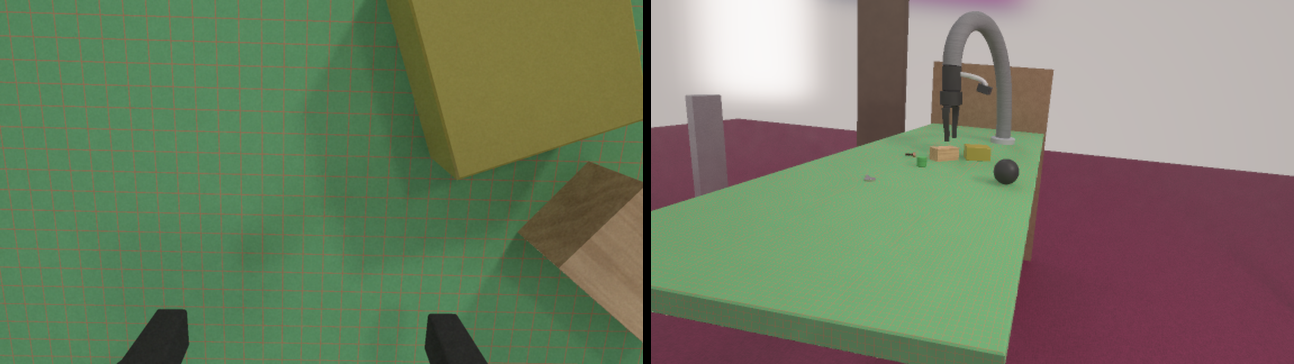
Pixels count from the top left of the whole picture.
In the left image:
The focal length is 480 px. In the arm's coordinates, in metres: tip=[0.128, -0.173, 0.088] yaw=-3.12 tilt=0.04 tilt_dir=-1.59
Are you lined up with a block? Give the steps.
Block: at (596, 240)
Where the gripper would land: (309, 279)
Gap right in the picture ~ 0.095 m
Gap up in the picture ~ 0.032 m
Picture right, in the arm's axes = (cos(yaw), sin(yaw)) = (cos(-3.12), sin(-3.12)) = (-1.000, -0.022)
Picture up, in the arm's axes = (-sin(yaw), cos(yaw)) = (0.022, -1.000)
Move = gap right * picture right + gap up * picture up = 0.095 * (-1.000, -0.022) + 0.032 * (0.022, -1.000) = (-0.094, -0.034) m
New position = tip + move = (0.128, -0.173) + (-0.094, -0.034) = (0.034, -0.207) m
Distance to move = sqrt((-0.094)**2 + (-0.034)**2) = 0.100 m
Lined up (within 0.02 m)? 0.100 >= 0.02, so no
